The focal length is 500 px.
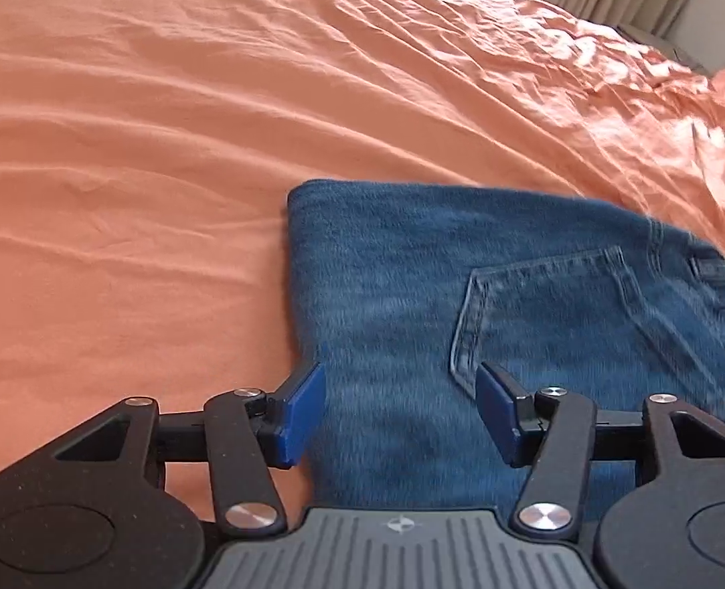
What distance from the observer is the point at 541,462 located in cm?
7.4

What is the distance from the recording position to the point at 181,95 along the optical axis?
33.3 centimetres

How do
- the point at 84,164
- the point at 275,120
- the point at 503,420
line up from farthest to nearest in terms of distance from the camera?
the point at 275,120
the point at 84,164
the point at 503,420

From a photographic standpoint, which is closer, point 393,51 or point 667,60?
point 393,51

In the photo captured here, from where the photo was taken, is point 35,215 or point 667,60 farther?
point 667,60

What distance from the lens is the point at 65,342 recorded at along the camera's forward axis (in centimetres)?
20.2

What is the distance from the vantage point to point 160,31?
1.287 ft

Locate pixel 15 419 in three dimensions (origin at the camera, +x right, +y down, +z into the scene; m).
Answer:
(-0.151, 0.057, 0.173)

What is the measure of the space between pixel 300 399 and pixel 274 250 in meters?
0.18

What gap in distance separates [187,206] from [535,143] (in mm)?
310

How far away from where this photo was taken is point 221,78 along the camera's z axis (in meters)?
0.37

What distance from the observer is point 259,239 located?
284 mm

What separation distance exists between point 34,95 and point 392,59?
0.35 meters

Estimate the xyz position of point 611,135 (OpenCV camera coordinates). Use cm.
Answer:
(28.5, -18.0, 50.0)

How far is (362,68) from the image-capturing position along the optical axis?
1.447 ft

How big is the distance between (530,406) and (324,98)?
1.142 feet

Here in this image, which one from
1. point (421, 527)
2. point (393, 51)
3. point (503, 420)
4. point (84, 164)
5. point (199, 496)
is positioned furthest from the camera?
point (393, 51)

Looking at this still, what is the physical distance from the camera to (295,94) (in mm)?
381

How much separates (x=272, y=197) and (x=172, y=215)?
0.07 m

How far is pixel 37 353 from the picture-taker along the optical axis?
19.3 cm

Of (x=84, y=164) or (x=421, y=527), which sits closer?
(x=421, y=527)

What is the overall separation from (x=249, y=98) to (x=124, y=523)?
358mm

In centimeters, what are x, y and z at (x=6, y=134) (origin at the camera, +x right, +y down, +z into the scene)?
(-24.7, -10.0, 26.3)
